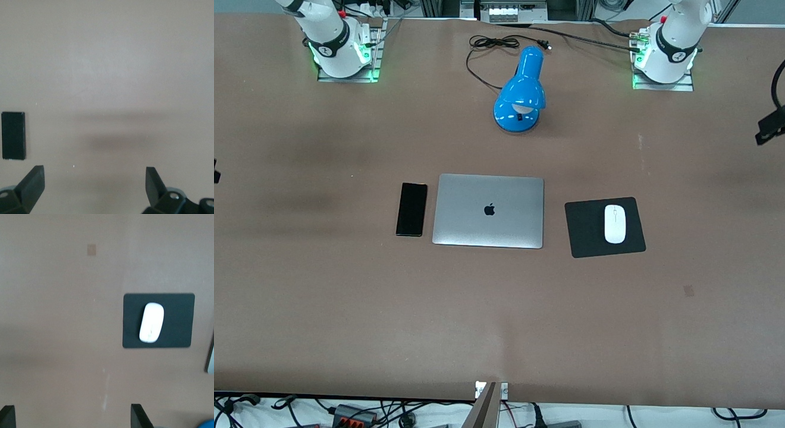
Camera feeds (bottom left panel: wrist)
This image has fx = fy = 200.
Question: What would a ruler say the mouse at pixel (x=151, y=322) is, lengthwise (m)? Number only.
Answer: 0.117

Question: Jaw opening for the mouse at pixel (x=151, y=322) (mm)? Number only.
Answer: 60

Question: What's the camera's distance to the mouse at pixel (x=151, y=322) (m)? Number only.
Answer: 0.555

